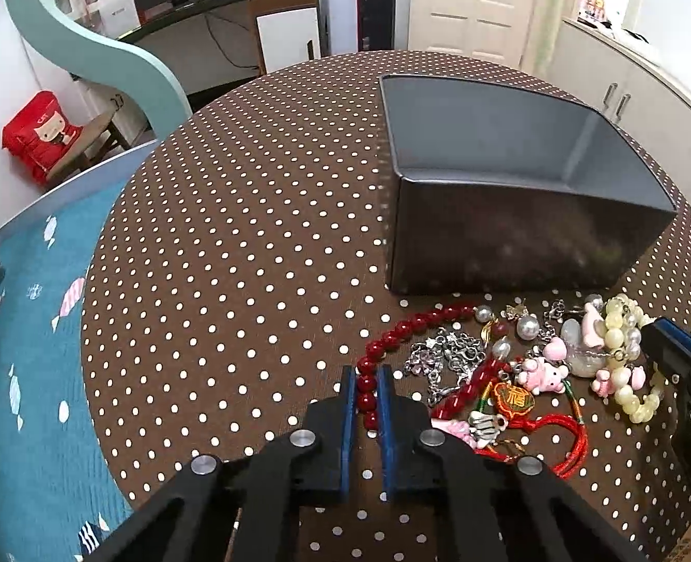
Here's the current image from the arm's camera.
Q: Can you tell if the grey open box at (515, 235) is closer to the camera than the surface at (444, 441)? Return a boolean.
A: False
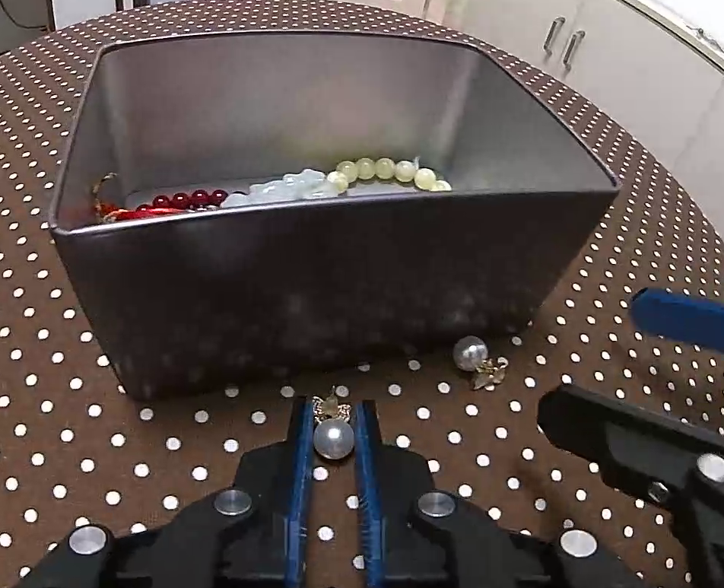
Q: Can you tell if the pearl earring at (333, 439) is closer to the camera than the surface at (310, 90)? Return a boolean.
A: True
